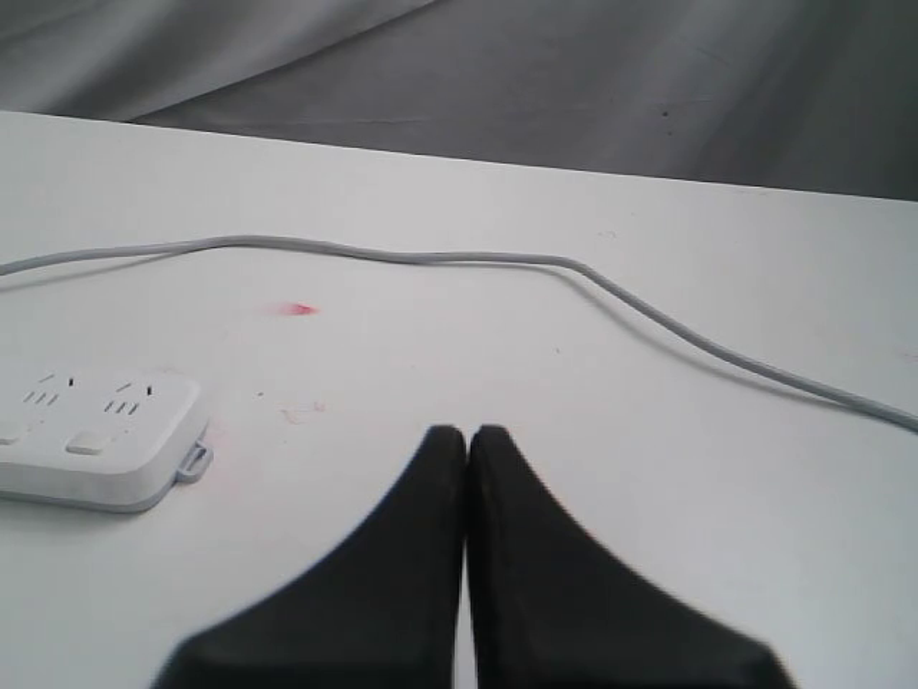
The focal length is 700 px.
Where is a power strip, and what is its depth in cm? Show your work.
Location: (91, 438)
Edges: (100, 509), (108, 371)
Size in pixels = √((108 - 100)² + (509 - 371)²) = 138 px
Physical size ≈ 7.1 cm
Distance = focal length × physical size / size in pixels = 700 × 7.1 / 138 = 36.0 cm
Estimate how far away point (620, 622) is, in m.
0.061
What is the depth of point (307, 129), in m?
1.302
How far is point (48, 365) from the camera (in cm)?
37.4
